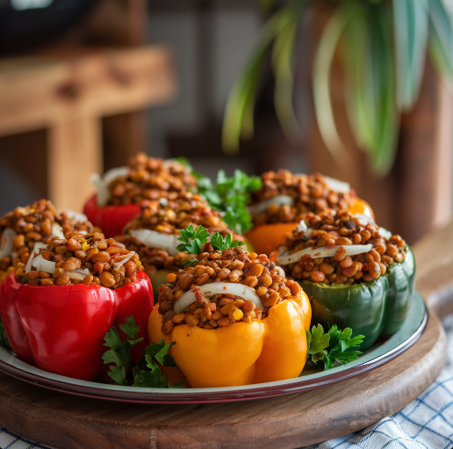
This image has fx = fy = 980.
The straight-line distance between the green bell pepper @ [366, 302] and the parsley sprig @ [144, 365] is 0.136 metres.
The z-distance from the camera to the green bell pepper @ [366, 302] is 0.577 metres.
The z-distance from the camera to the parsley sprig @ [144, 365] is 0.553 metres.
